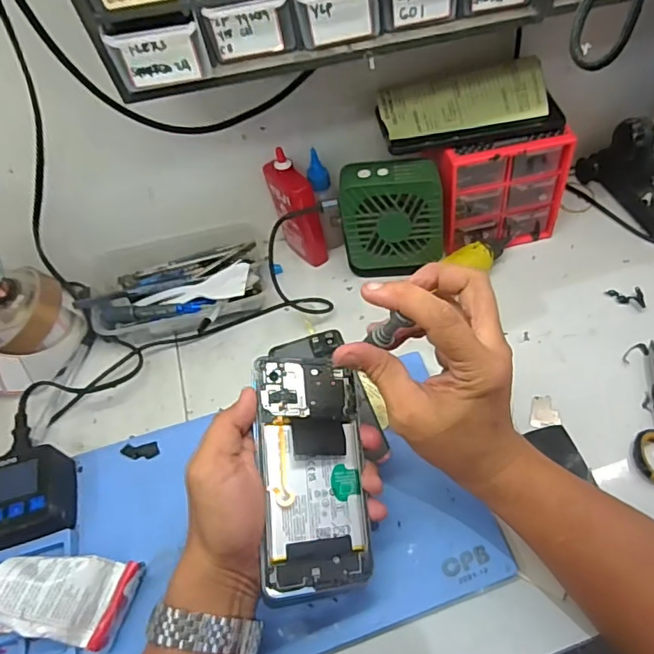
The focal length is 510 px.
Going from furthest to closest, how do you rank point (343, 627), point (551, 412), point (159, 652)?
point (551, 412), point (343, 627), point (159, 652)

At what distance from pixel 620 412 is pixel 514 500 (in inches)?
7.32

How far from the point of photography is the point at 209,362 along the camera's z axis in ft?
1.731

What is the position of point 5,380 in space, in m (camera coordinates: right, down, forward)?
(-0.273, 0.054, 0.513)

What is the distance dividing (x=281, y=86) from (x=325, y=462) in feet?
1.098

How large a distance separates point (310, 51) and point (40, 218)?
1.033 ft

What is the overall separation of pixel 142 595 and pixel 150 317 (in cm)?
24.9

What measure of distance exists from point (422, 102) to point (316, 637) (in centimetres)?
46.4

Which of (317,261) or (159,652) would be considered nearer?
(159,652)

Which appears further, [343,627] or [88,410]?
[88,410]

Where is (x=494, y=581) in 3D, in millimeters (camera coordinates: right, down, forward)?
(125, 190, 344)

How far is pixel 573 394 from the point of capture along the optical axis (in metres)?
0.437

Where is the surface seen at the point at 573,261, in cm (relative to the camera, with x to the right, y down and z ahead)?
(27.2, -6.9, 53.4)

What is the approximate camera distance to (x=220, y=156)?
546 mm

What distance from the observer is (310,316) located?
1.779ft

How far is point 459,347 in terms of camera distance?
11.27 inches

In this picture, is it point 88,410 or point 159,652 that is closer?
point 159,652

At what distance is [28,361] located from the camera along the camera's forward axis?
517 mm

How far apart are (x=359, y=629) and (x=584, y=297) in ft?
1.260

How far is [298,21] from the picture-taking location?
14.15 inches

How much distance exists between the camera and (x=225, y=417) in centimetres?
34.8

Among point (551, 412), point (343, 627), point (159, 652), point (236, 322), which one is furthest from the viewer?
point (236, 322)

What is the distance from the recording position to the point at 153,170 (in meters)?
0.543
